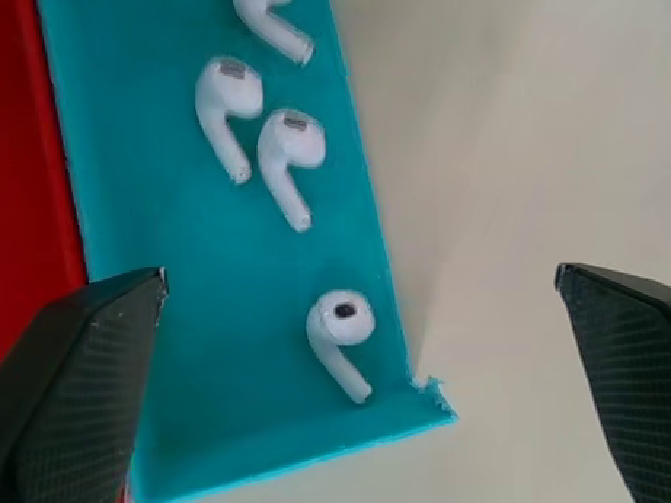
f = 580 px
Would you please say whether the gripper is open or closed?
It is open.
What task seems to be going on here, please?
The gripper seems to be getting ready to pick up or sort the white earbuds.
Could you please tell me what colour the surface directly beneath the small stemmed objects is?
It is teal blue.
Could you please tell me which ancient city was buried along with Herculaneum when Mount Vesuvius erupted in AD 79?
Pompeii was buried in that eruption.
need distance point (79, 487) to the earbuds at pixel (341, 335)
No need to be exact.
0.11 m.
